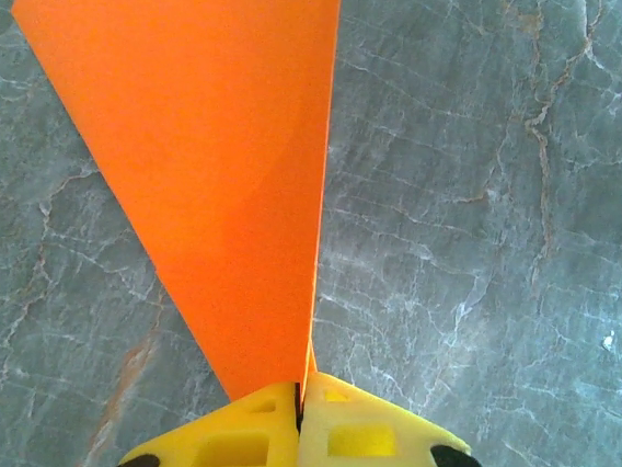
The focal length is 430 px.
Between the point at (505, 317) and the point at (78, 283), the nearer to the camera turns out to be the point at (78, 283).
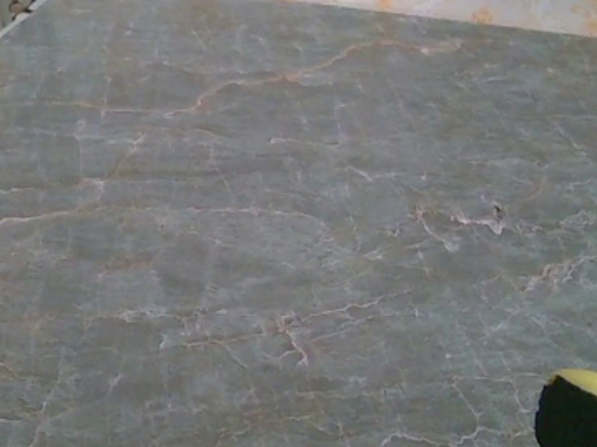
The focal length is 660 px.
Between the point at (561, 206) and the point at (321, 108), the nearer to the camera turns out to be the point at (561, 206).
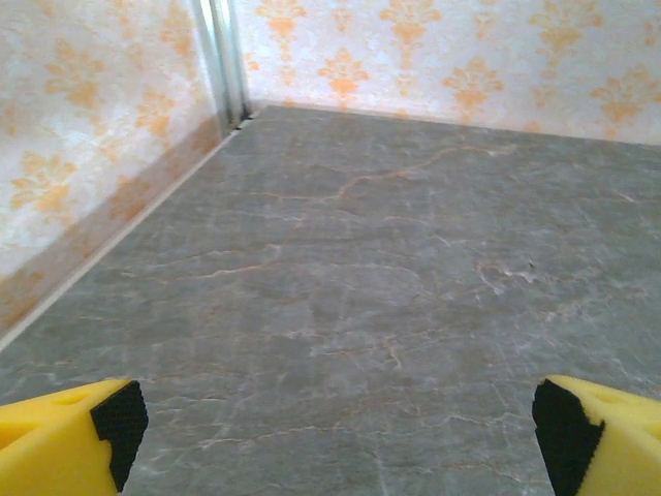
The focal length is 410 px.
Between the point at (471, 91) and the point at (574, 165), the nearer to the camera turns out to be the point at (574, 165).
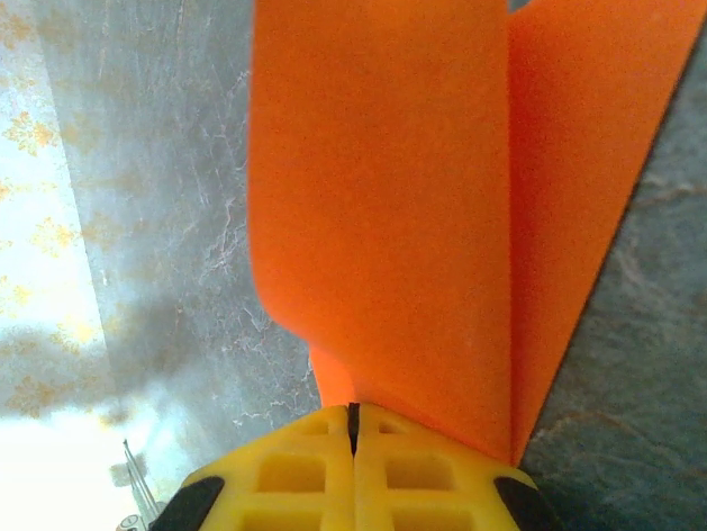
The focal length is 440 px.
Between the point at (43, 428) and the point at (62, 70), the nearer to the camera turns out to be the point at (62, 70).
